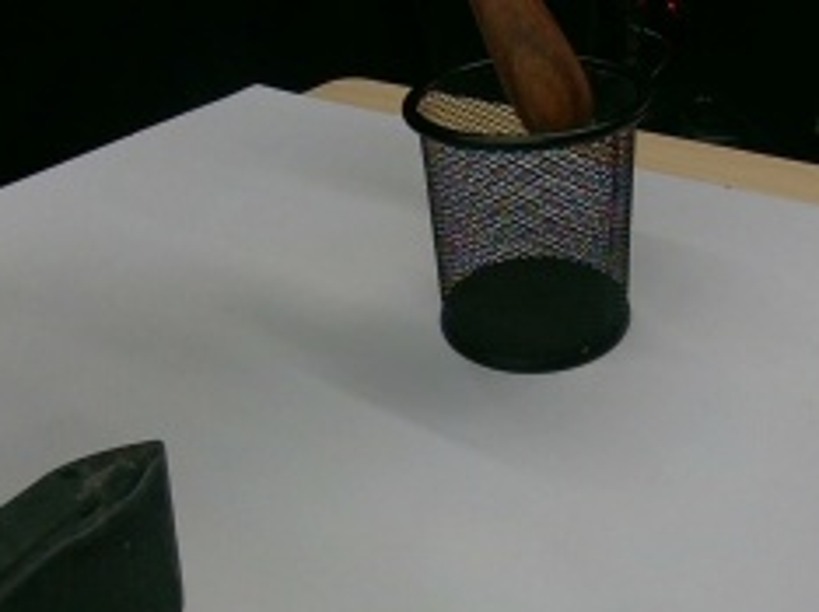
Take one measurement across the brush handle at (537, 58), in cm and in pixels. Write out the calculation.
Physical size ≈ 2.6 cm
Opposite edges: (498, 76), (569, 45)
Size in the image = √((569 − 498)² + (76 − 45)²) = 77 px
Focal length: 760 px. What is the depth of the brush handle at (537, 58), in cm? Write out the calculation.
Depth = focal length × physical size / size in the image = 760 × 2.6 / 77 = 25.7 cm
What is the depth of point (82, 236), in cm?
43.0
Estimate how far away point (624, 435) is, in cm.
27.7
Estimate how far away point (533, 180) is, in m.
0.256
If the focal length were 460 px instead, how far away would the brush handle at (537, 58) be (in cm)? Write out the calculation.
Depth = focal length × physical size / size in the image = 460 × 2.6 / 77 = 15.5 cm
